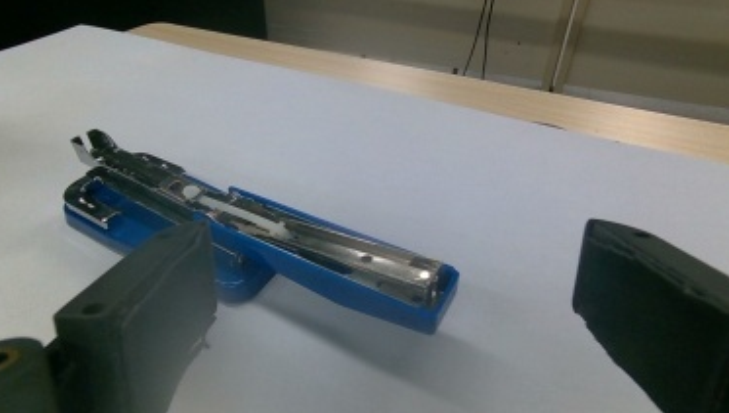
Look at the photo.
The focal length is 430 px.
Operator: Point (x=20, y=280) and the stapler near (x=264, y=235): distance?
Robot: 12.9cm.
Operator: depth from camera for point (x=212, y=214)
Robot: 18.4cm.
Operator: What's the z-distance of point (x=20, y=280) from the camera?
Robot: 19.9cm.
